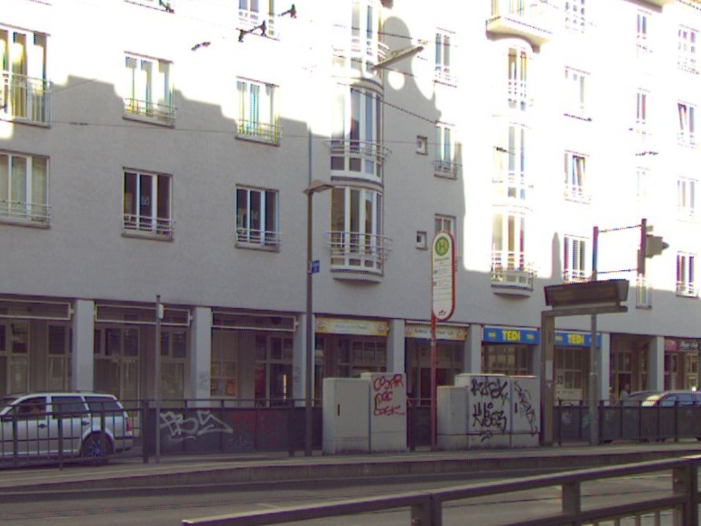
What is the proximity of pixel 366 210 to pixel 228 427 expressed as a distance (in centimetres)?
1284

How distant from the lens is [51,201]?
788 inches

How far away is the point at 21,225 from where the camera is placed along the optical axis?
63.9 feet

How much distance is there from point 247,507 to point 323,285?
15236 millimetres

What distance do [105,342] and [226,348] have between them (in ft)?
12.3

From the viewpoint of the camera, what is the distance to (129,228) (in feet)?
70.0

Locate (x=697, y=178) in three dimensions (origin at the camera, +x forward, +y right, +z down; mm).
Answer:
(38366, 13163, -2962)

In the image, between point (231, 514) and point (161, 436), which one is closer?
point (231, 514)

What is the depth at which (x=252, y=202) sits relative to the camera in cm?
2665

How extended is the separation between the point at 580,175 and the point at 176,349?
16.0 meters

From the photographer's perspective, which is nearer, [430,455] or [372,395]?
[430,455]

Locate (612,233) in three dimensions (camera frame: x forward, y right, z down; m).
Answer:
(34.44, 9.09, -0.89)

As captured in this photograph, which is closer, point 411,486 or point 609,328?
point 411,486

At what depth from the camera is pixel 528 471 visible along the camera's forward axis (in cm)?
1494

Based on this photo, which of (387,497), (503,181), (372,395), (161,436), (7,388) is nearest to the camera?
(387,497)

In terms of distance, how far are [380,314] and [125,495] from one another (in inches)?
654

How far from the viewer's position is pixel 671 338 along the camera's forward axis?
4222cm

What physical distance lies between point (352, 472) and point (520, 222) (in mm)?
19047

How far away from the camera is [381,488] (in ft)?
39.7

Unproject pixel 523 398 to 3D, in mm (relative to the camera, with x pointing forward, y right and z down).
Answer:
(18592, 3396, 2631)

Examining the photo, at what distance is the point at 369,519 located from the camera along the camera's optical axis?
9479 millimetres

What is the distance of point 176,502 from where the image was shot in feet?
34.2

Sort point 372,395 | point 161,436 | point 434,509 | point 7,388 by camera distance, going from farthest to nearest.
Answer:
point 7,388 → point 372,395 → point 161,436 → point 434,509
